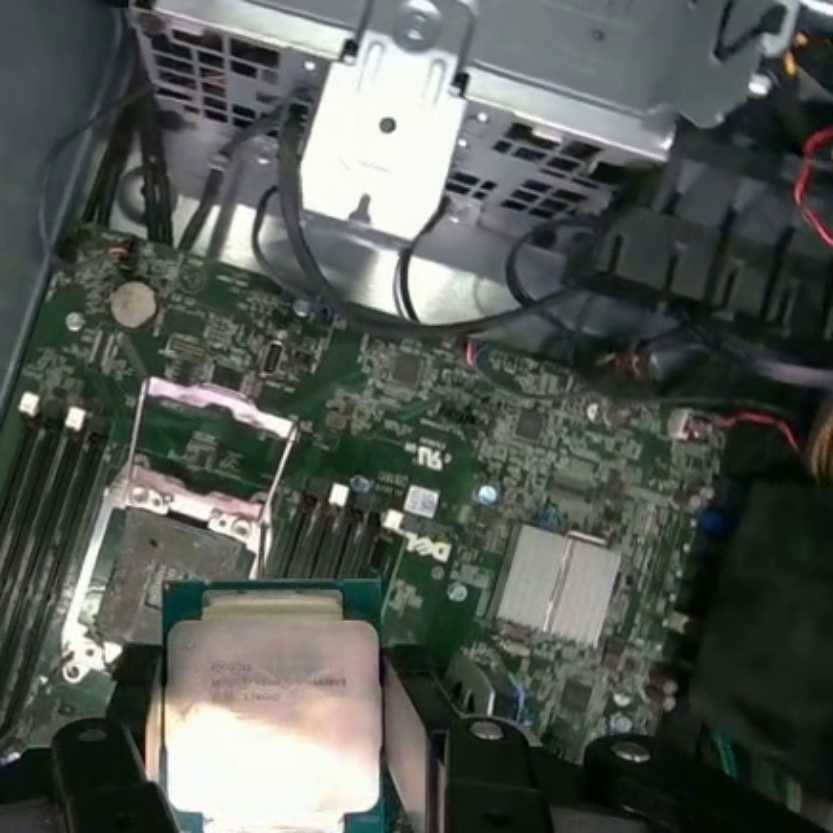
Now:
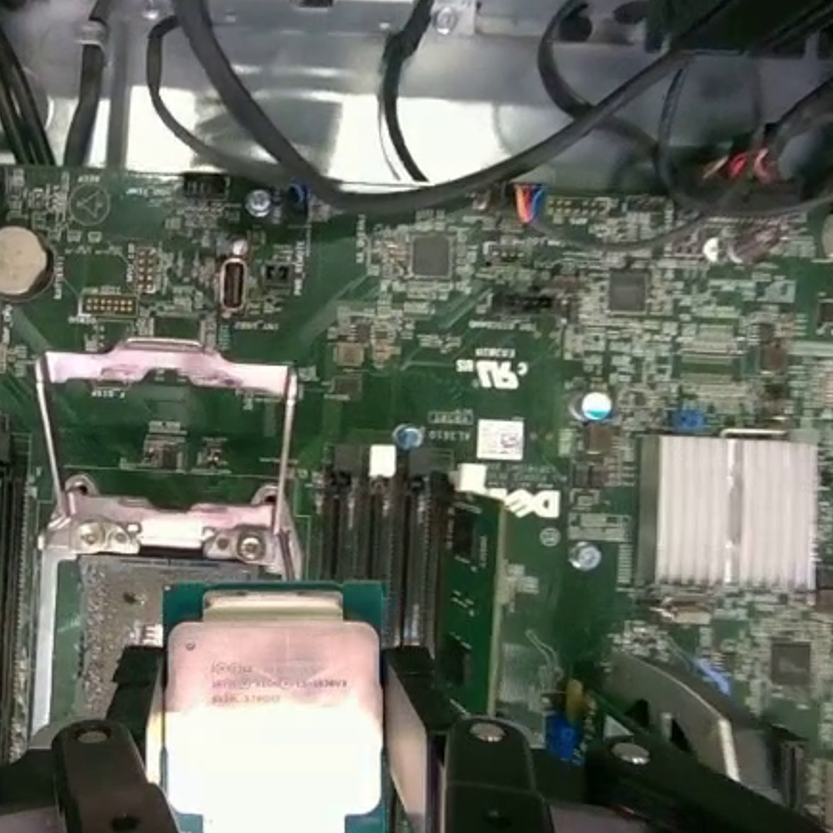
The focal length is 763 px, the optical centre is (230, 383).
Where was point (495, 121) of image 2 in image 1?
[474, 288]
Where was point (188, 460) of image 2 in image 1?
[213, 463]
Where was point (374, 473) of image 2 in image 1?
[332, 501]
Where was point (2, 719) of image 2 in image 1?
[50, 601]
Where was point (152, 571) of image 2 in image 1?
[172, 529]
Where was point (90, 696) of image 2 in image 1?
[112, 600]
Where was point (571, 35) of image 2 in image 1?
[540, 242]
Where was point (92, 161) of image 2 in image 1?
[199, 248]
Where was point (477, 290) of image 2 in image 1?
[431, 399]
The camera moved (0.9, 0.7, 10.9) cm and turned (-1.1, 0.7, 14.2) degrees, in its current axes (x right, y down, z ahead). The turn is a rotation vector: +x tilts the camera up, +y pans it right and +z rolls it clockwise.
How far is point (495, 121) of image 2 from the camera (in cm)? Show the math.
Match in image 1: (474, 288)
Lens distortion: small
With the camera's turn undone = (474, 288) rotated by (1.1, -0.7, -14.2) degrees = (432, 218)
Parallax in y = 218 - 121 = 97 px
Pixels from centre = 218 - 383 = -165 px
Depth = (focal length * move down - pixels from centre * move ahead) / parallax = (763 * 0.7 - (-165) * 10.9) / 97 = (534.1 - (-1798.5)) / 97 = 2332.6 / 97 = 24.0 cm
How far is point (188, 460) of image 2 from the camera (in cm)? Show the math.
Match in image 1: (213, 463)
Lens distortion: small
With the camera's turn undone = (213, 463) rotated by (1.1, -0.7, -14.2) degrees = (222, 451)
Parallax in x = 222 - 188 = 34 px
Pixels from centre = 222 - 230 = -8 px
Depth = (focal length * move right - pixels from centre * move ahead) / parallax = (763 * 0.9 - (-8) * 10.9) / 34 = (686.7 - (-87.2)) / 34 = 773.9 / 34 = 22.8 cm
